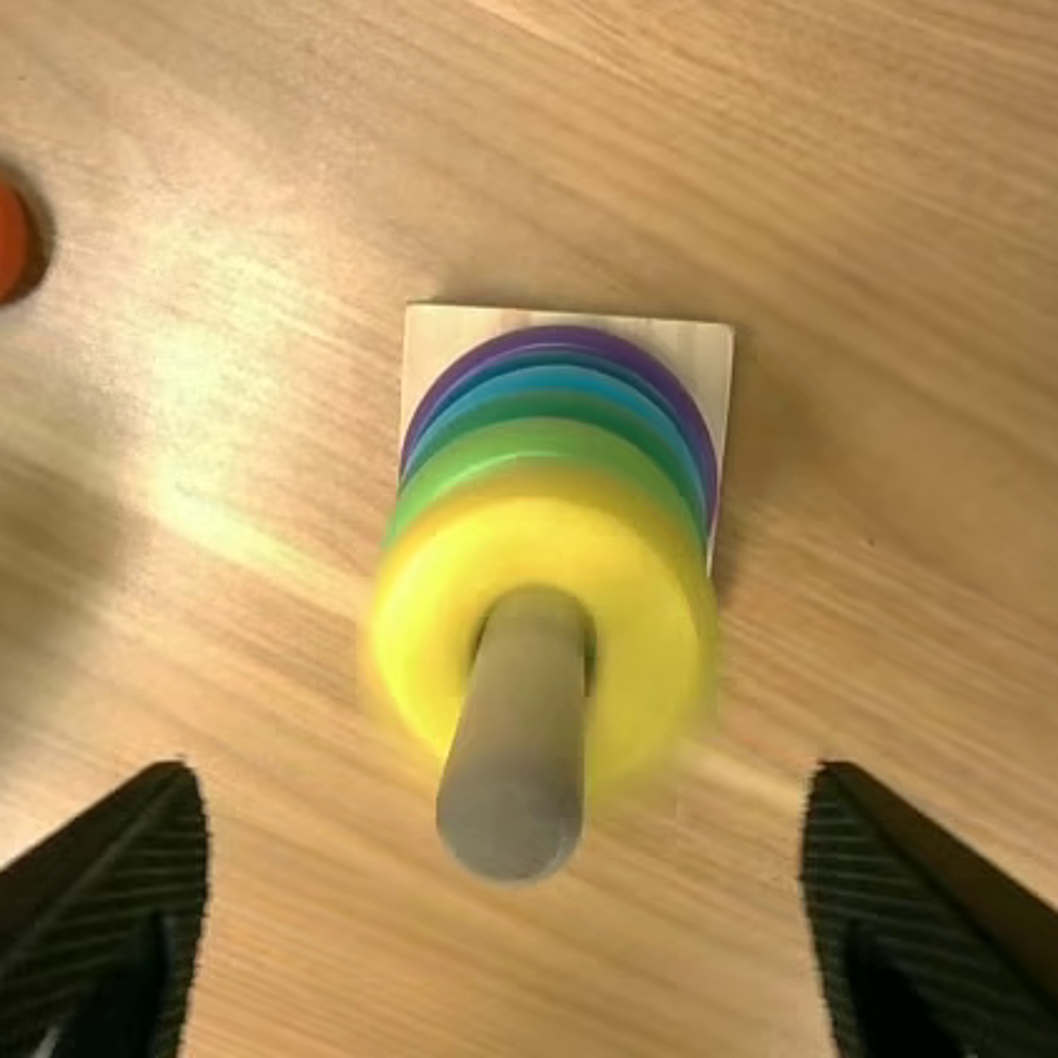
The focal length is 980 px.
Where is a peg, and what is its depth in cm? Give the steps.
Position in the image: (525, 735)
Edge pixels: (457, 731), (585, 737)
Span in pixels = √((585 - 457)² + (737 - 731)²) = 128 px
True span ≈ 1.4 cm
Distance = focal length · true span / span in pixels = 980 · 1.4 / 128 = 10.7 cm
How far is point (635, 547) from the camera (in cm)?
13.3
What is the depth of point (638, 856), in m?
0.293
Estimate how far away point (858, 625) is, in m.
0.274
